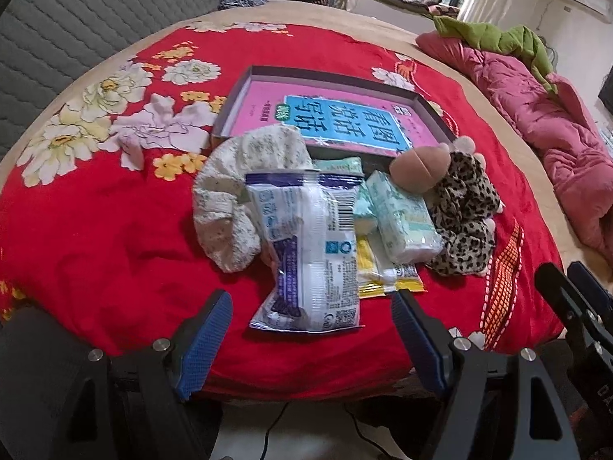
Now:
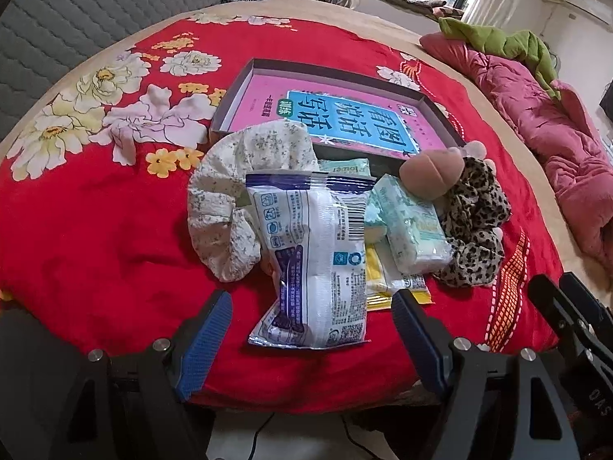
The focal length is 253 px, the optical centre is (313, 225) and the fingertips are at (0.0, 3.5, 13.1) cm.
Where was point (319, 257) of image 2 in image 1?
[312, 246]
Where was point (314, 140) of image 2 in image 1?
[309, 141]
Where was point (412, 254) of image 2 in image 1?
[401, 244]
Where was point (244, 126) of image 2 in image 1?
[243, 131]
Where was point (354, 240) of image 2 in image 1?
[344, 230]
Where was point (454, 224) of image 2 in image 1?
[444, 216]
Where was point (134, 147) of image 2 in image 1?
[142, 153]
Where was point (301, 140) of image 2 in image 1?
[295, 142]
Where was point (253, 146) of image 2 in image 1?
[250, 149]
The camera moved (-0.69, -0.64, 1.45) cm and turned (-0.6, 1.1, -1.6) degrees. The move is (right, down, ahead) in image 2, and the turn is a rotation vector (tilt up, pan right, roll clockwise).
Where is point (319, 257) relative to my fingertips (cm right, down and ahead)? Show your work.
Same point in image 1: (312, 246)
Lens distortion: small
With the camera's turn undone = (312, 246) rotated by (0.6, -1.1, 1.6) degrees = (307, 243)
Parallax in y = 243 - 257 = -14 px
Pixels from centre = 243 - 225 = 18 px
Depth = (focal length * move down - pixels from centre * move ahead) / parallax = (253 * (-0.64) - 18 * 1.45) / (-14) = (-161.92 - 26.1) / (-14) = -188.02 / (-14) = 13.4 cm
Right of the camera = (x - centre x) * depth / focal length = (319 - 313) * 13.4 / 253 = 0.3 cm
Down from the camera = (y - centre y) * depth / focal length = (257 - 225) * 13.4 / 253 = 1.7 cm
Offset = (right, down, depth) - fingertips = (0.3, 1.7, 13.4) - (0.0, 3.5, 13.1) = (0.3, -1.8, 0.3) cm
Between the fingers? maybe
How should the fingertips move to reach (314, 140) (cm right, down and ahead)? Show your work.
Same point in image 1: (309, 141)
Lens distortion: small
With the camera's turn undone = (309, 141) rotated by (0.6, -1.1, 1.6) degrees = (307, 138)
Parallax in x = 307 - 314 = -7 px, too small to triangulate
Estimated depth: about 25.4 cm
Right of the camera: about 0.0 cm
Down from the camera: about -8.9 cm
Offset = (right, down, depth) - fingertips = (0.0, -8.9, 25.4) - (0.0, 3.5, 13.1) = (0.0, -12.4, 12.3) cm
Between the fingers? no
